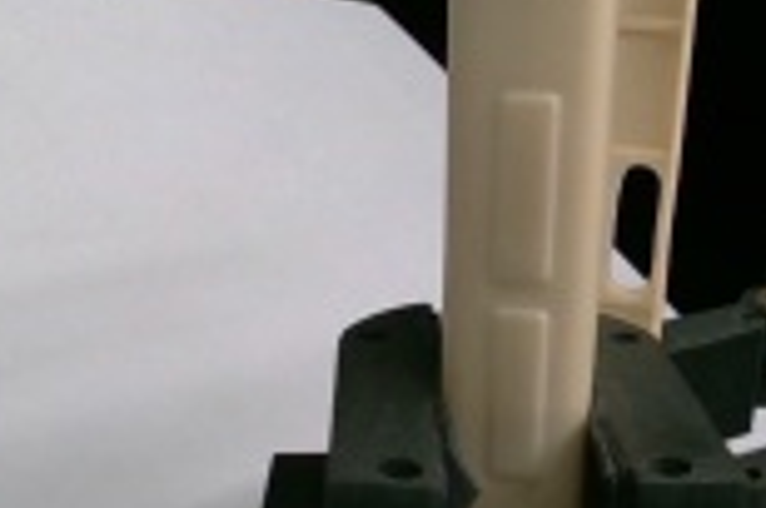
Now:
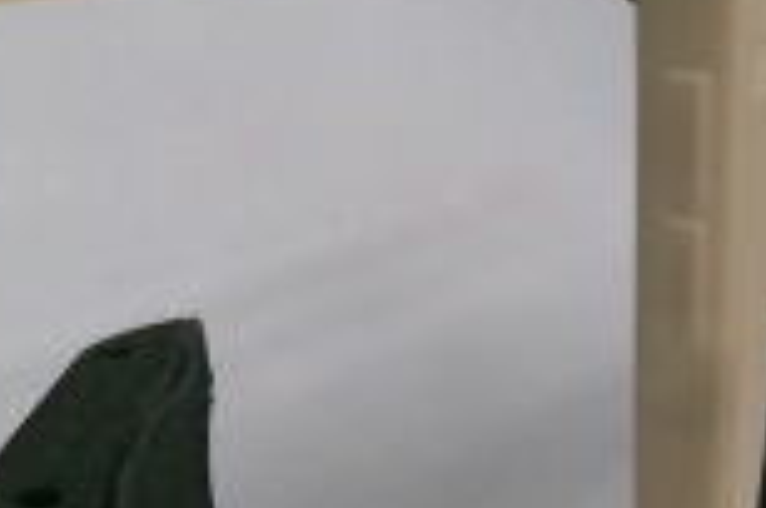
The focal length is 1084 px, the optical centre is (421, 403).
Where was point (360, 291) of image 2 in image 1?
[142, 301]
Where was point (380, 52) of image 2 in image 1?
[191, 69]
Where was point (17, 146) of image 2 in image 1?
out of view
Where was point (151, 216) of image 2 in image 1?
out of view
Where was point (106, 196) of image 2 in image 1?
out of view
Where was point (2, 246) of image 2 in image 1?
out of view
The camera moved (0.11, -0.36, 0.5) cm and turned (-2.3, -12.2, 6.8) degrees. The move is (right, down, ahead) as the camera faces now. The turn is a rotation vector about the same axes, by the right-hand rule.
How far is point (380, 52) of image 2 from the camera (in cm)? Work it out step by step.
Same point in image 1: (191, 69)
Lens distortion: small
Corrected for the turn = (191, 69) rotated by (2.3, 12.2, -6.8) degrees = (384, 46)
Parallax in y = 46 - 52 = -6 px, too small to triangulate
Depth ≈ 43.9 cm
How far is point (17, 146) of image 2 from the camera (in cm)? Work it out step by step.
Same point in image 1: out of view, so can't triangulate
Depth ≈ 32.6 cm
